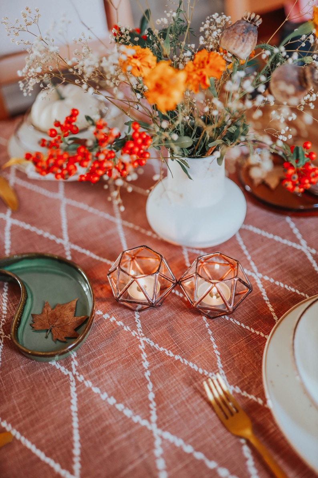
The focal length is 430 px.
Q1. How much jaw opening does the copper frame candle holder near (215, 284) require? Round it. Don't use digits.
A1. three inches

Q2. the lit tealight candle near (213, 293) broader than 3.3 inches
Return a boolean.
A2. false

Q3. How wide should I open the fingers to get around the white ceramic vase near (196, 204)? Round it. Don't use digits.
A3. five inches

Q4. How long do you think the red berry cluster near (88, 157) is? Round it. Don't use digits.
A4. six inches

